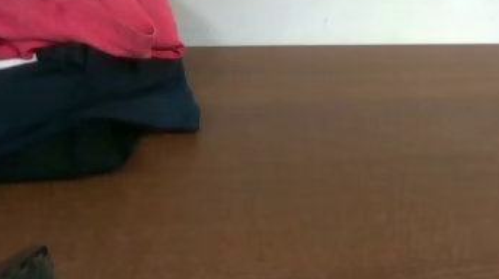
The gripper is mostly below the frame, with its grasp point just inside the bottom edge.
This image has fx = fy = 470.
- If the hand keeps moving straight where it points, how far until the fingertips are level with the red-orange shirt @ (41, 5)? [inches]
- Around 12.6 inches forward.
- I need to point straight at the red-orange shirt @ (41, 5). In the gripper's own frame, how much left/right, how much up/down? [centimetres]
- Go 21.0 centimetres left and 2.9 centimetres down.
